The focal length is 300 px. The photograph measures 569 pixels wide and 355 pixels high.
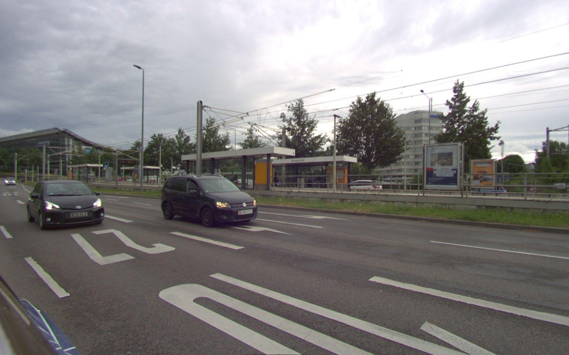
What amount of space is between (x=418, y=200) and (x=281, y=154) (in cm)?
874

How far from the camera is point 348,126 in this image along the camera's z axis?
133 ft

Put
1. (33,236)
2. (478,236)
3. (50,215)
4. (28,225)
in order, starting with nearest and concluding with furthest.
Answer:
(478,236) → (33,236) → (50,215) → (28,225)

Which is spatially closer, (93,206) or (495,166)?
(93,206)

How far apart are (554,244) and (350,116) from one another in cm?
3610

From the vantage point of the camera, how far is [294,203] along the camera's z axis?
583 inches

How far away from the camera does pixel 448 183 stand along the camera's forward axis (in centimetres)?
1197

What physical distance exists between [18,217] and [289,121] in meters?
38.3

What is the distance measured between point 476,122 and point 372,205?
82.6 ft

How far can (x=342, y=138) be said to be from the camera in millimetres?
39769

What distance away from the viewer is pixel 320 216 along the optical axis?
37.3 ft

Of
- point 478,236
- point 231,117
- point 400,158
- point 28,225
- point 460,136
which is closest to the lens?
point 478,236

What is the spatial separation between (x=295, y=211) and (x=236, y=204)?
4.16 meters

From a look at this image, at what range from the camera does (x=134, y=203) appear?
19.8m

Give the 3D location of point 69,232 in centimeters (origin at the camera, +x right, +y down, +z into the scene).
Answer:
(-606, 159, 852)

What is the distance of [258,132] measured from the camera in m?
31.4

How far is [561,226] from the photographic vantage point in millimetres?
7952

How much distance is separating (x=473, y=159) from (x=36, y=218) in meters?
23.6

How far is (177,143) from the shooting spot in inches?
2615

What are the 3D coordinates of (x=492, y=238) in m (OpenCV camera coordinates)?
(5.11, 1.45, 7.12)

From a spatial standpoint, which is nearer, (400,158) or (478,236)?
(478,236)

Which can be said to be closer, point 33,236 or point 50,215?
point 33,236

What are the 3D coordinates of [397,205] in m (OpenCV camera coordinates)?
(5.15, 1.25, 12.95)
